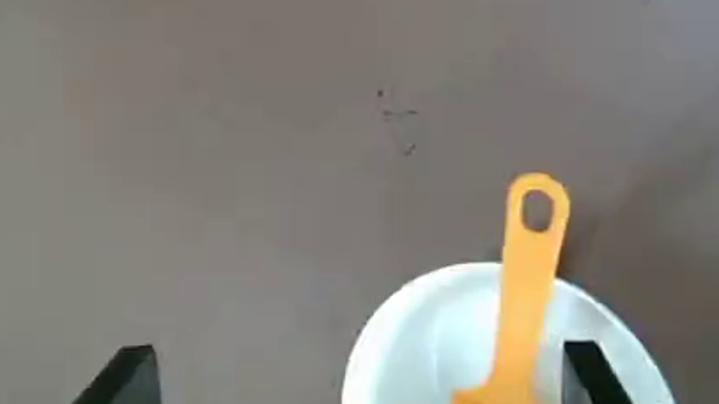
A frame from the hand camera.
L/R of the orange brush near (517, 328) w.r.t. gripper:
right
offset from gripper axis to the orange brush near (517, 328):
right: 48 mm, down: 33 mm
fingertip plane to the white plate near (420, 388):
109 mm
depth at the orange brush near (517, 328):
242 mm
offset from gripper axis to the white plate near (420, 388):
right: 15 mm, down: 70 mm
